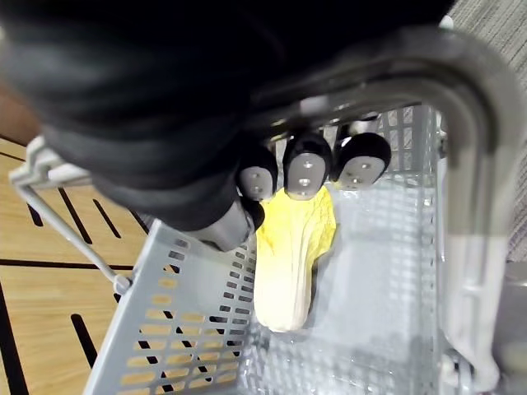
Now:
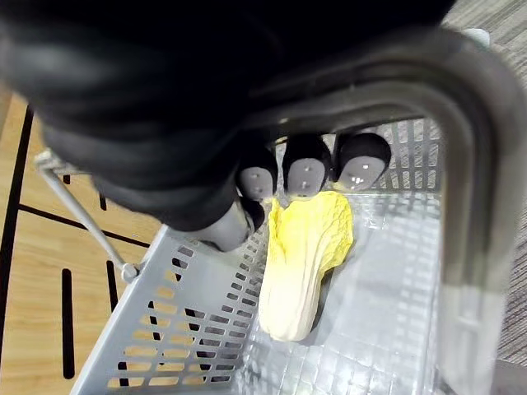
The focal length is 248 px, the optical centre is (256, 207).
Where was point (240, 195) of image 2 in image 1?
on the gripper
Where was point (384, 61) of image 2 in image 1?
on the gripper
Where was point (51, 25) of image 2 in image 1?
on the gripper
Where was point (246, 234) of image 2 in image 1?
on the gripper
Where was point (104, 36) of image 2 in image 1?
on the gripper
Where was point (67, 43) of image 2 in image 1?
on the gripper
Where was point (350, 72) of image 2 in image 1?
on the gripper
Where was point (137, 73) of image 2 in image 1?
on the gripper
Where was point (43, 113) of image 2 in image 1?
on the gripper
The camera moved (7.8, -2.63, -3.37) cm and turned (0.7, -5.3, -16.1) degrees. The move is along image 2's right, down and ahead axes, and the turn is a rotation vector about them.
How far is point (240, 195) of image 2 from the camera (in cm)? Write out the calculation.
Match in image 1: it moves with the camera, so can't triangulate
Estimated depth ≈ 10.2 cm
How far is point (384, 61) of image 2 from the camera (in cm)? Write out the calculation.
Match in image 1: it moves with the camera, so can't triangulate
Estimated depth ≈ 5.5 cm
